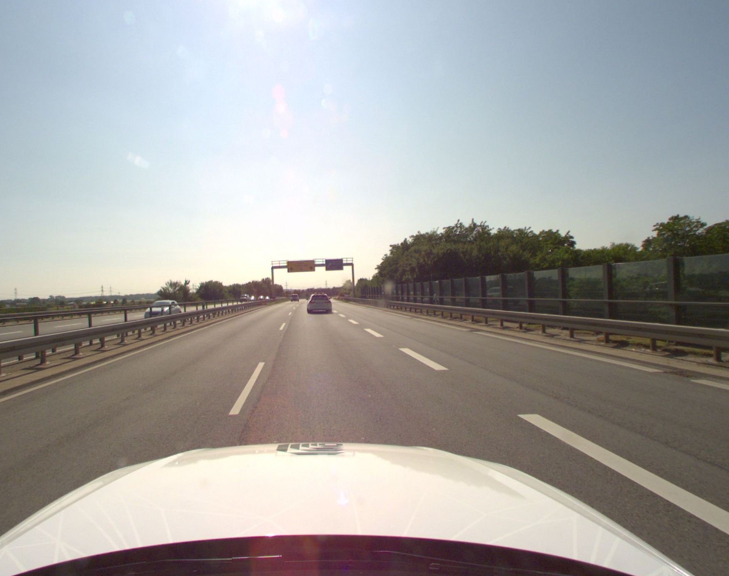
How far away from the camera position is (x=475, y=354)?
33.3ft

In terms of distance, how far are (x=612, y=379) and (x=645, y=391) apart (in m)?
0.84

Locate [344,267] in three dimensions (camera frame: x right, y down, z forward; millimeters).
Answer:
(-4369, -3819, 76331)

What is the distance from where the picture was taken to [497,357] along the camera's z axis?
9.88m

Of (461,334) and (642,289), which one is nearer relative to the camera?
(461,334)

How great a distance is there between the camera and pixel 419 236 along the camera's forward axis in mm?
82184

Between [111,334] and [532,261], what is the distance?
6167cm

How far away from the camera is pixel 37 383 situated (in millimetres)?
6414

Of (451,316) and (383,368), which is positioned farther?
(451,316)

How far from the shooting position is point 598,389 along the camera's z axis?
664cm

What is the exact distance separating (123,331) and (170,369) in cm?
441

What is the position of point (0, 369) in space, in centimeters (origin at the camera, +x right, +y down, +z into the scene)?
(-751, 166, 730)

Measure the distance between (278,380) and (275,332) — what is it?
9202 mm

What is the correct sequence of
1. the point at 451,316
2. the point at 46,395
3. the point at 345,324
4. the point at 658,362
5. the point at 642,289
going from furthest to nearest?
1. the point at 642,289
2. the point at 451,316
3. the point at 345,324
4. the point at 658,362
5. the point at 46,395

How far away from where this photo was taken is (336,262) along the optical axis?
76.6 m

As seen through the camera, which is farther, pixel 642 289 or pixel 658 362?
pixel 642 289

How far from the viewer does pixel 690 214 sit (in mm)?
70283

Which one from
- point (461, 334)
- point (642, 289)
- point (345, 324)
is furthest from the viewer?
point (642, 289)

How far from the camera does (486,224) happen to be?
70.0 metres

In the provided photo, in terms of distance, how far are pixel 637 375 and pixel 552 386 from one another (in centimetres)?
204

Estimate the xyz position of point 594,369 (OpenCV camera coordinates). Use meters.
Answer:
(4.21, 1.50, 8.33)

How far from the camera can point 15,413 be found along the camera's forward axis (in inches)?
186

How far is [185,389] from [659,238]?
8357 centimetres
